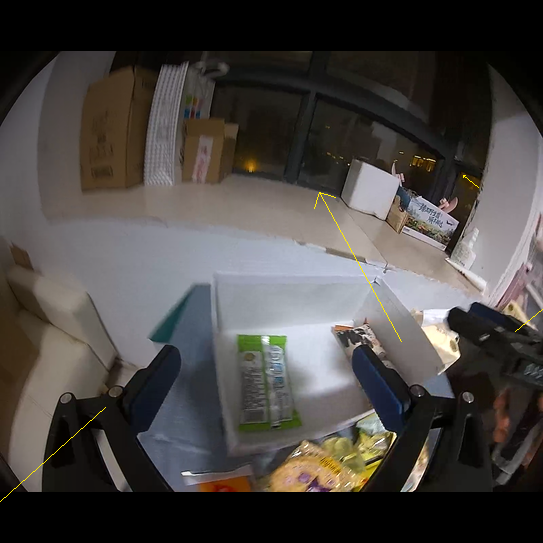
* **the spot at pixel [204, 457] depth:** 17.6 cm
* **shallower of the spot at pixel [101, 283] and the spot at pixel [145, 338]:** the spot at pixel [101, 283]
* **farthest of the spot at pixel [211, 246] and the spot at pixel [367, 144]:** the spot at pixel [367, 144]
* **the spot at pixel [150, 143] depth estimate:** 43.4 cm
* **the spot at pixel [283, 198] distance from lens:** 56.4 cm
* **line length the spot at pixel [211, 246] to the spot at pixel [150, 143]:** 42.9 cm
